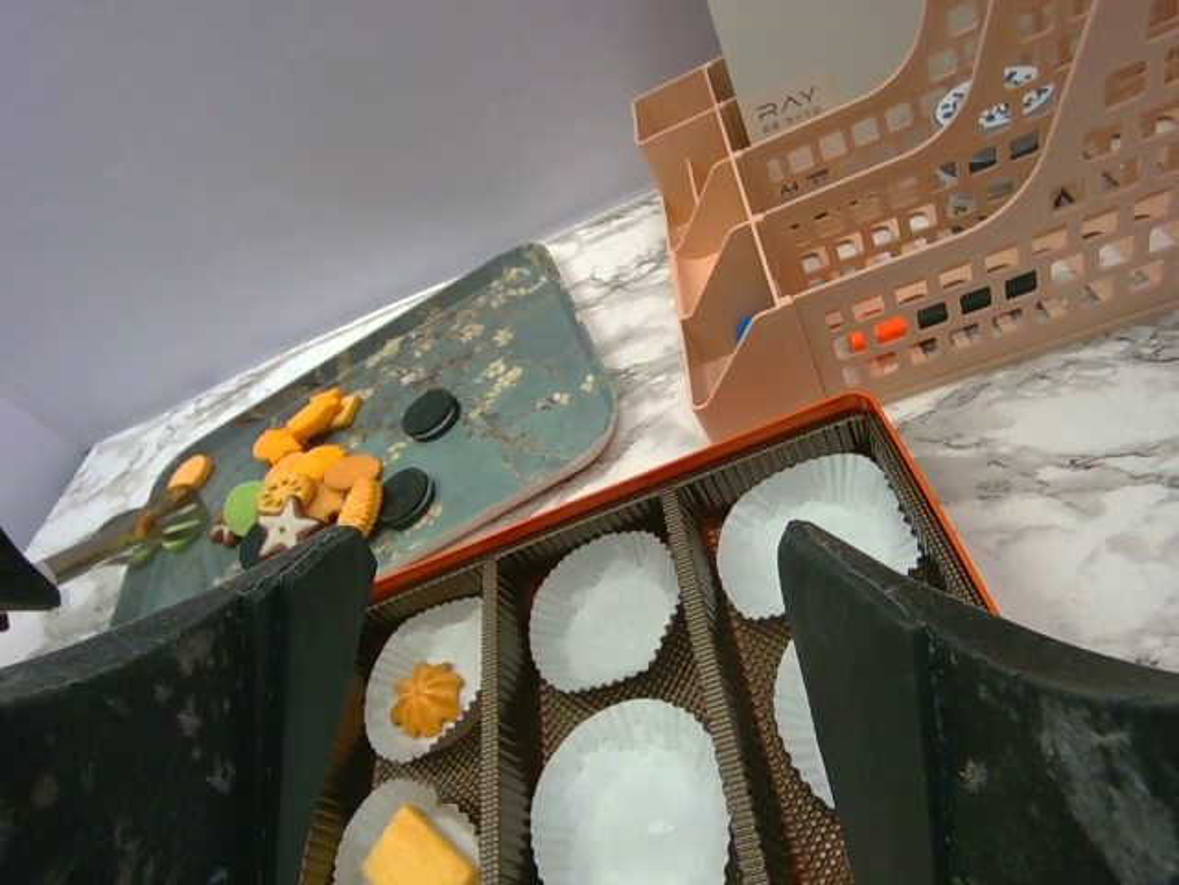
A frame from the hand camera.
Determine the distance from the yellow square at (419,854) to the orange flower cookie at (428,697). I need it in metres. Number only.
0.077
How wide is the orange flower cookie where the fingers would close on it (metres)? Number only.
0.035
